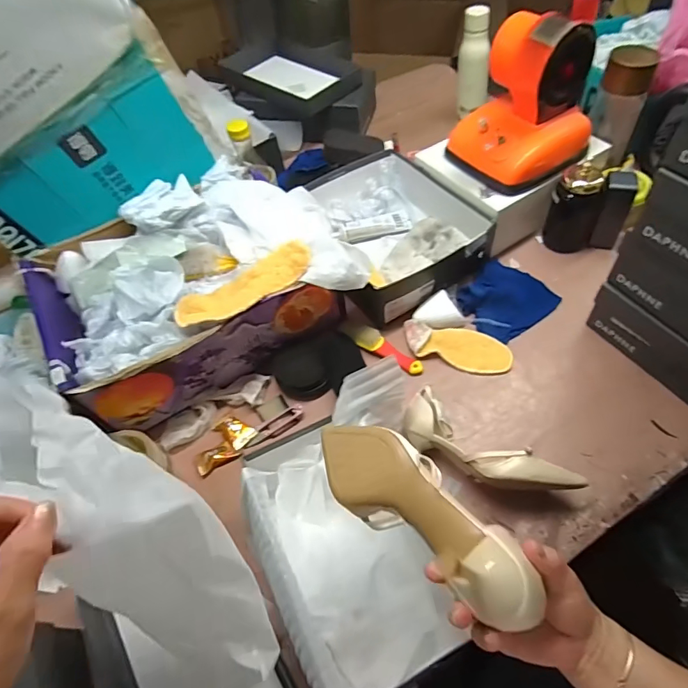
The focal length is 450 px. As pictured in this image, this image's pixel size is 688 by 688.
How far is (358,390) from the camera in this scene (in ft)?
1.841

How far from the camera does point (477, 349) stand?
27.41 inches

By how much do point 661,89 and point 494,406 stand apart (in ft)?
2.198

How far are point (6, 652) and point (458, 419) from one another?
53.9 centimetres

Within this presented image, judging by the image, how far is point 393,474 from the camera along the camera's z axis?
0.352m

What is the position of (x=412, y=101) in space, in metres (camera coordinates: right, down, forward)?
(0.190, -0.650, 1.229)

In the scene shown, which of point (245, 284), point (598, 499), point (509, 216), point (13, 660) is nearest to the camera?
point (13, 660)

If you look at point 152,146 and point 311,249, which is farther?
point 152,146

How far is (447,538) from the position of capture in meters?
0.322

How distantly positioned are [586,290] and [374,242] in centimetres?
40.9

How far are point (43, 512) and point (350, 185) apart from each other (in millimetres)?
782

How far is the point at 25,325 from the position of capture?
28.80 inches

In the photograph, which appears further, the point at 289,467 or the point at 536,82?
the point at 536,82

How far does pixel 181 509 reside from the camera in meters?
0.343

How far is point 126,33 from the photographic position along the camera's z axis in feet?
2.118

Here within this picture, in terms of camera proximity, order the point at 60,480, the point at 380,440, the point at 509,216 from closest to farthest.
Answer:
the point at 60,480, the point at 380,440, the point at 509,216

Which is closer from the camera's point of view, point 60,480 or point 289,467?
point 60,480

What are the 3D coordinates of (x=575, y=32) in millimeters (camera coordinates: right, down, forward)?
(343, -457, 652)

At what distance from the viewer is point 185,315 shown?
636 millimetres

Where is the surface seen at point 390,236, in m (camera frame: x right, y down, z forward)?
(0.098, -0.211, 0.896)

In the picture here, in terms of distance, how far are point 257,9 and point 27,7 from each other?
6.730ft

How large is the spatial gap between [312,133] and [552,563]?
1.052 m

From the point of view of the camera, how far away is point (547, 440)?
23.90 inches
